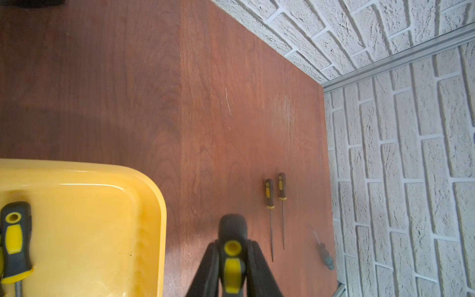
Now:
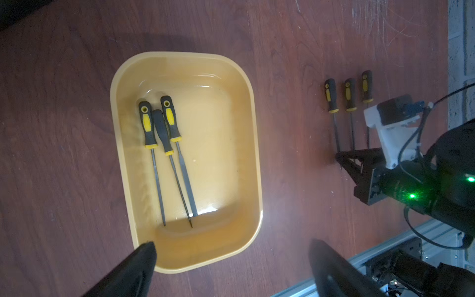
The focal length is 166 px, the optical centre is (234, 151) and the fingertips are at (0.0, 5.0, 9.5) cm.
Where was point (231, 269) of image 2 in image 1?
out of view
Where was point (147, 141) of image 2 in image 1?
out of view
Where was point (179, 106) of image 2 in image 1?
[52, 212]
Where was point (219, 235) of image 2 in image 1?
out of view
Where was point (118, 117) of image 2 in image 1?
out of view
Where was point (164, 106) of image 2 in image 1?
[5, 222]
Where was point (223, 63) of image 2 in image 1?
[129, 174]
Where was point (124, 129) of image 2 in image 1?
out of view
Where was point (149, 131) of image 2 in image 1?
out of view
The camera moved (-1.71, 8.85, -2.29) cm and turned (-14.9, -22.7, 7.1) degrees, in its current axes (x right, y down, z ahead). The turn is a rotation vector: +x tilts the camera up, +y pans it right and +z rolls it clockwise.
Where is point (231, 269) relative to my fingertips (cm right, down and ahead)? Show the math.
Same point in image 1: out of view, so can't triangulate
Depth by eye ≈ 30.7 cm
Right of the camera ≈ -0.5 cm
Down from the camera ≈ 20.4 cm
From the fingertips = (right, down, depth) − fingertips = (-0.5, 20.4, 30.7) − (0.0, 5.0, 9.5) = (-0.5, 15.4, 21.2) cm
Is that point where the fingertips would close? no
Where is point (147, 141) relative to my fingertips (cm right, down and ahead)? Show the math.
Same point in image 1: out of view, so can't triangulate
Depth by eye ≈ 23.5 cm
Right of the camera = (x − centre x) × depth / focal length = (147 − 234) × 23.5 / 166 = -12.3 cm
Down from the camera = (y − centre y) × depth / focal length = (141 − 151) × 23.5 / 166 = -1.4 cm
From the fingertips = (right, down, depth) − fingertips = (-12.3, -1.4, 23.5) − (0.0, 5.0, 9.5) = (-12.3, -6.4, 14.0) cm
Is that point where the fingertips would close? no
